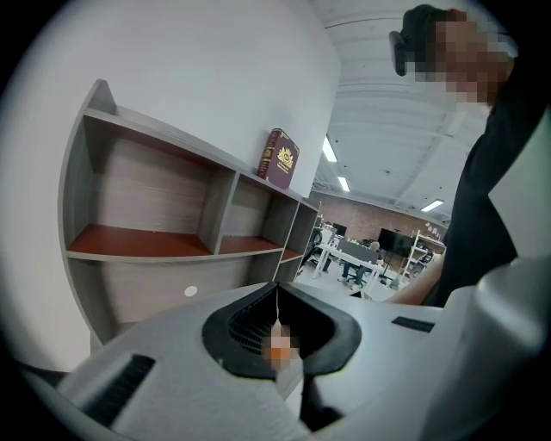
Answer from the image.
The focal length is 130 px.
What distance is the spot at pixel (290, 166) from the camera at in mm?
530 mm
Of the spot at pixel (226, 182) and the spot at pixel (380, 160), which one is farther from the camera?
The spot at pixel (380, 160)
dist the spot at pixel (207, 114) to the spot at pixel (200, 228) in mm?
324 mm
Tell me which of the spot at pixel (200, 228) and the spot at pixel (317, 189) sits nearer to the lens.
The spot at pixel (200, 228)
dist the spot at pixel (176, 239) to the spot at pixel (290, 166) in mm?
486 mm
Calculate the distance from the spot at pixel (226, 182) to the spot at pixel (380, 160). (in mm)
3301 mm
